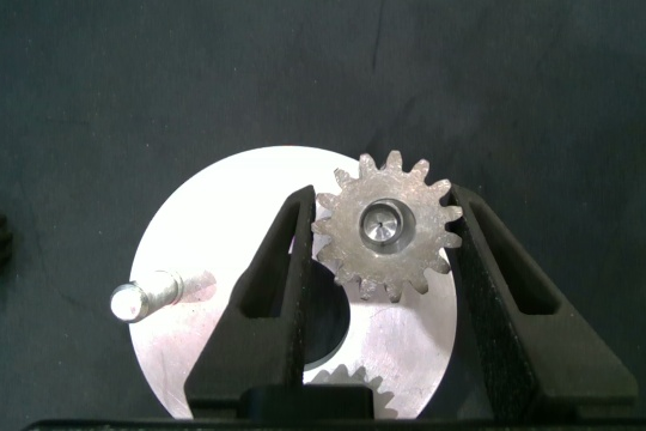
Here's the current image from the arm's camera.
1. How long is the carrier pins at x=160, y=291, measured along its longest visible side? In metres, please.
About 0.029m
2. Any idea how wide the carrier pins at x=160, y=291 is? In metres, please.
About 0.013m
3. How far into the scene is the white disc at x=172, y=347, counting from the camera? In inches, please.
About 6.5in
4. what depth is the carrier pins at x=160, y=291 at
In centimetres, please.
About 14.6cm
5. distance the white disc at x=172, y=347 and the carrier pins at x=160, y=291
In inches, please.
About 1.4in
